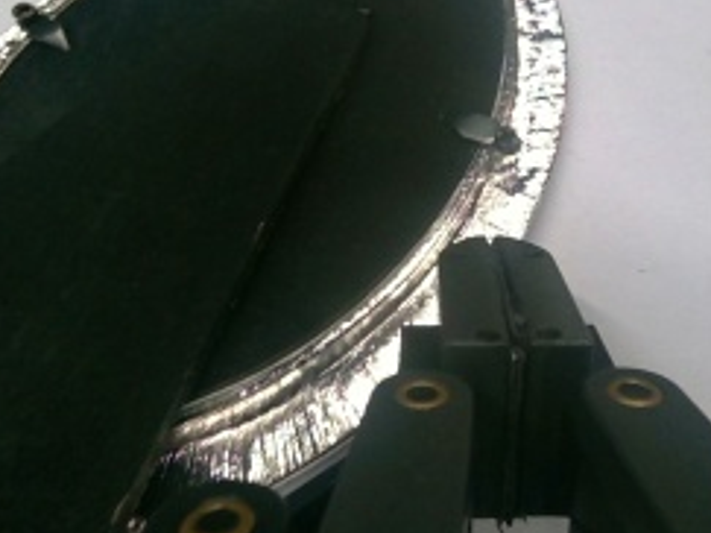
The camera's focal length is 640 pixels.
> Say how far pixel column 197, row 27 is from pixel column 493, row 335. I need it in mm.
117
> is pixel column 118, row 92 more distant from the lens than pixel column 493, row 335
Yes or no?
yes
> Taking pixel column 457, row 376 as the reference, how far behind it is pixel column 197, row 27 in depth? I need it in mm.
81
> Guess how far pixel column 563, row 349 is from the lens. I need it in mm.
73
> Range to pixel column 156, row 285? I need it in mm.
104
